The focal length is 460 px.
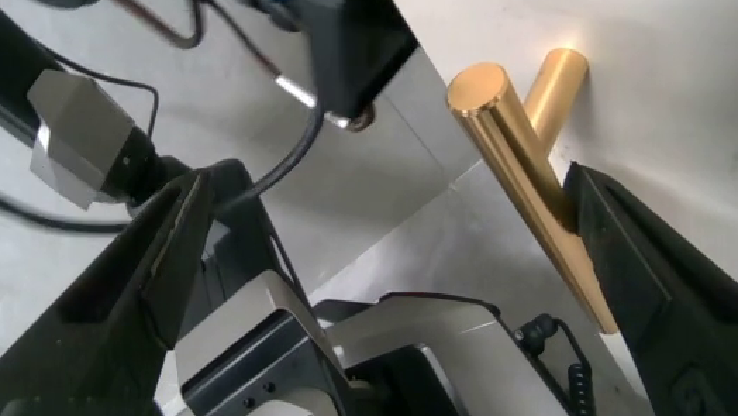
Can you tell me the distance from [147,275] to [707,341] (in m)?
0.098

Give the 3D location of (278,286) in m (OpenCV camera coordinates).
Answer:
(-0.085, 0.074, 0.431)

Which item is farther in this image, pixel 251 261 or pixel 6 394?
pixel 251 261

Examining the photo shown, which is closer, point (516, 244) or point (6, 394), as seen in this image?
point (6, 394)

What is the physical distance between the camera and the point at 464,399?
50.0 cm

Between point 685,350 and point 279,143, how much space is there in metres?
0.710

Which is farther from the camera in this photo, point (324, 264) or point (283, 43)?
point (324, 264)

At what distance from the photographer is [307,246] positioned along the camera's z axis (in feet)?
3.082

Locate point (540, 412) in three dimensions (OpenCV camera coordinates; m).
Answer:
(0.169, 0.202, 0.462)

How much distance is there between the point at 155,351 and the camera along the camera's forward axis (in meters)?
0.089

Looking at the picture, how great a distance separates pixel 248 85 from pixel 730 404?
66.9cm

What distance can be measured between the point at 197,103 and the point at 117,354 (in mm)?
643

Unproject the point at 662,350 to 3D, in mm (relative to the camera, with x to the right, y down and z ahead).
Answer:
(53, 26, 85)

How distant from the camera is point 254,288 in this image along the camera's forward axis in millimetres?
428

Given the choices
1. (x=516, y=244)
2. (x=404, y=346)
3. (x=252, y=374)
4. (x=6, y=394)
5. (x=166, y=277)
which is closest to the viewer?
(x=6, y=394)

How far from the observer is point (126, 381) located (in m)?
0.079

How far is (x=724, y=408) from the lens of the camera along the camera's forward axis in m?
0.071

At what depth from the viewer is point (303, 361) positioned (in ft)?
1.343

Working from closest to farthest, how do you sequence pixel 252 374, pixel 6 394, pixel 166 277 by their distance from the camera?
pixel 6 394
pixel 166 277
pixel 252 374

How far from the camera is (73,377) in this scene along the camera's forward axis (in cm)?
6.8

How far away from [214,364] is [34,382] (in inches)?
13.83

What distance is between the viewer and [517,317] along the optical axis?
76.4 centimetres
